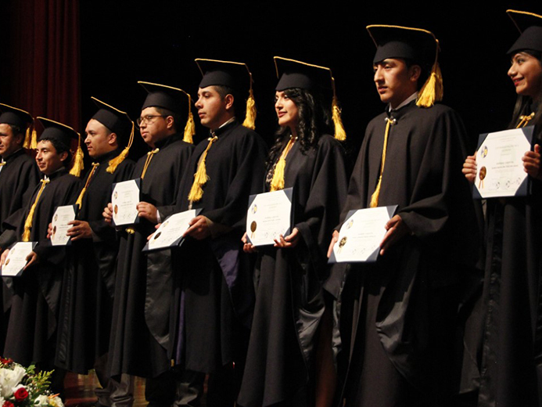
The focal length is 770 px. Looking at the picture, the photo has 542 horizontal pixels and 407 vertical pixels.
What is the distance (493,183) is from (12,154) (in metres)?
4.81

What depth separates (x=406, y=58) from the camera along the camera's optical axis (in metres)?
3.80

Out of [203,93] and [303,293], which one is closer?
[303,293]

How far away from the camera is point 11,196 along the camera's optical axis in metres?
6.57

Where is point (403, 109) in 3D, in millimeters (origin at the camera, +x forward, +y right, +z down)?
(3820, 657, -462)

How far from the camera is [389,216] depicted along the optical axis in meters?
3.43

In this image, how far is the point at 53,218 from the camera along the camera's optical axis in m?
5.69

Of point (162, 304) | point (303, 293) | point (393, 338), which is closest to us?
point (393, 338)

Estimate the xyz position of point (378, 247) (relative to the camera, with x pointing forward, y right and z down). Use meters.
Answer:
(3.34, 0.46, 0.19)

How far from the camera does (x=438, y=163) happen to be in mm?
3570

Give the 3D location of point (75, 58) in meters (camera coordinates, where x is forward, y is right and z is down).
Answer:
(7.93, -2.01, -1.49)

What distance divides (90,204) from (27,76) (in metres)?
2.96

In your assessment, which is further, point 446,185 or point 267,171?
point 267,171

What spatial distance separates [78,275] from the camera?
560 centimetres

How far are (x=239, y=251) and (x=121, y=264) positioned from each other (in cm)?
104

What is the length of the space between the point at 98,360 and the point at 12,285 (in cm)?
94

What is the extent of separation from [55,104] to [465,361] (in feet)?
18.7

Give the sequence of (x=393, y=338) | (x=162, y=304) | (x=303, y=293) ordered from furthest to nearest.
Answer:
1. (x=162, y=304)
2. (x=303, y=293)
3. (x=393, y=338)

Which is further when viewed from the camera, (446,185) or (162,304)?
(162,304)

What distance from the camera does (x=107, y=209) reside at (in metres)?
5.15

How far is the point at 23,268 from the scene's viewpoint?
5642 millimetres

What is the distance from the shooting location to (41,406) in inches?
125

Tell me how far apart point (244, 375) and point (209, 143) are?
1523 millimetres
